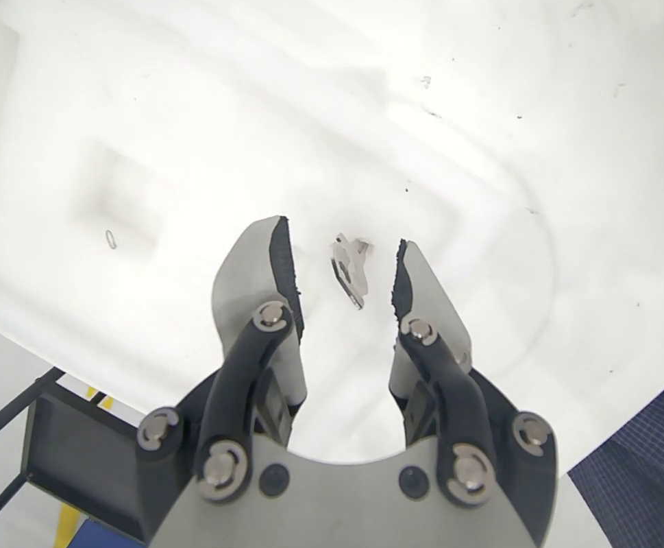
1. From the camera, how far is pixel (99,518)? Tell me briefly.
That's 76.1 cm.
2. How far is pixel (347,373) from where the picture was taken? Tell me briefly.
The depth is 22.7 cm.
3. Which is nearer to the camera, would you say: pixel (512,249) or pixel (328,319)? Tell me briefly.
Pixel (512,249) is closest.
4. Estimate the camera's range to pixel (619,243). Tell me briefly.
Looks like 16.8 cm.
5. Compute the norm of the vector from pixel (641,260) to pixel (99,518). Tell me briefly.
Roughly 108.5 cm.
6. Please report the distance between the lens and pixel (641,260). Tell me briefly.
About 17.0 cm from the camera.
7. Roughly how far is pixel (619,243) from pixel (512,249) in the actual scene? Tell me briefly.
Close to 5.8 cm.
